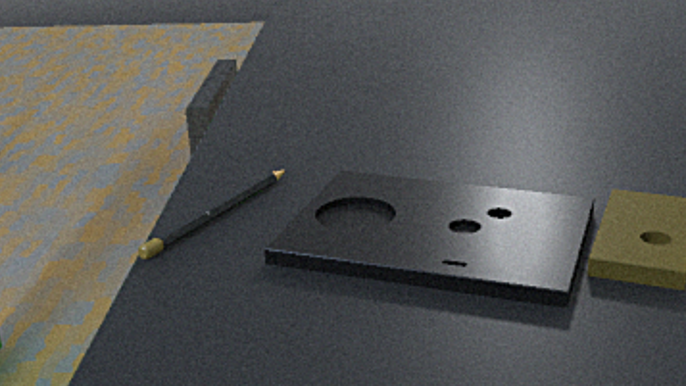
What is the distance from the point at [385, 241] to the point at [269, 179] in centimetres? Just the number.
11.2
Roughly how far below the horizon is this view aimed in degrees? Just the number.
24
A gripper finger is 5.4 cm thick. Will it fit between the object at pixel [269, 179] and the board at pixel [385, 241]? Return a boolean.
false
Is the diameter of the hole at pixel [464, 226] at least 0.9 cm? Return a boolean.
true
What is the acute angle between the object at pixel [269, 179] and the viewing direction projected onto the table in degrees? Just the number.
33
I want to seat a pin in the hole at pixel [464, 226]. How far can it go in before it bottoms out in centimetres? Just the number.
0.4
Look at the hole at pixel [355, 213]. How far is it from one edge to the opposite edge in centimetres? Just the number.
4.3
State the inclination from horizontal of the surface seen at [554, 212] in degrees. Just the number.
0
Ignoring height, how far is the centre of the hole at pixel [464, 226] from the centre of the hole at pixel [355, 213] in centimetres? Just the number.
5.9
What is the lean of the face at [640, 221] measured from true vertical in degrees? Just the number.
89
